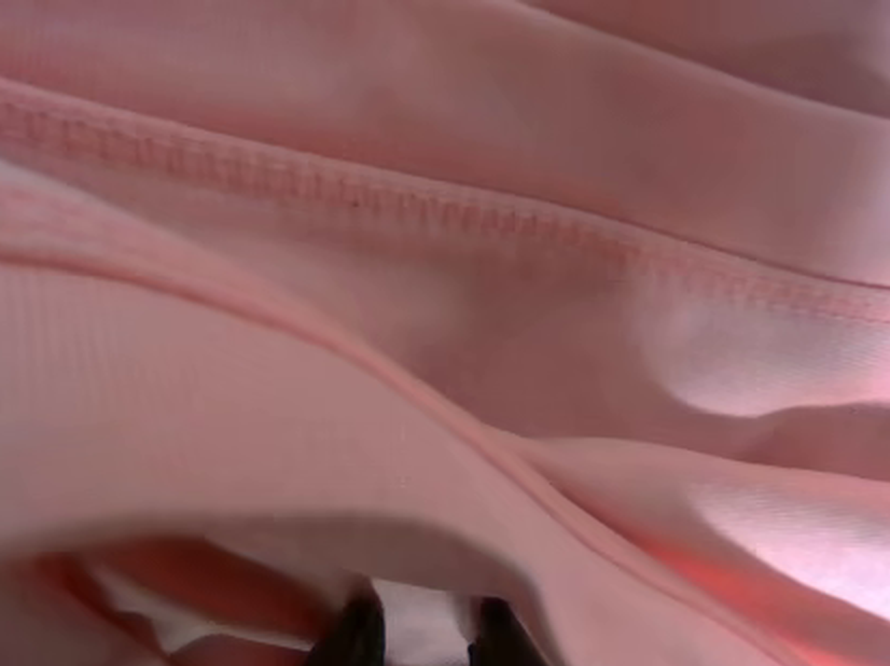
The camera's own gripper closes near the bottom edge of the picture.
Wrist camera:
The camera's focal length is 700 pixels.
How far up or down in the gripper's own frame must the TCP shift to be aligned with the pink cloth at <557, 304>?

Go 4.1 centimeters up.

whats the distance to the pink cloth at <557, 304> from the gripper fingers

I'd put it at 4.9 centimeters.

